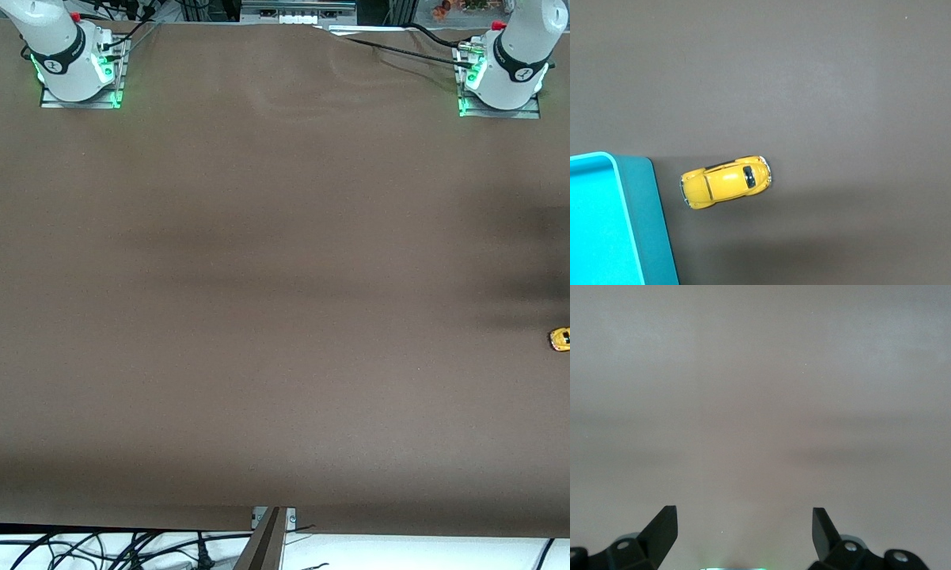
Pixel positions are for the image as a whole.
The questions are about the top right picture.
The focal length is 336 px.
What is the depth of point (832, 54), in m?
0.400
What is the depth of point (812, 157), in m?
0.416
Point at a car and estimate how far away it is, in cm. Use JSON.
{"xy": [726, 182], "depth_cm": 39.2}
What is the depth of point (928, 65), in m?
0.400
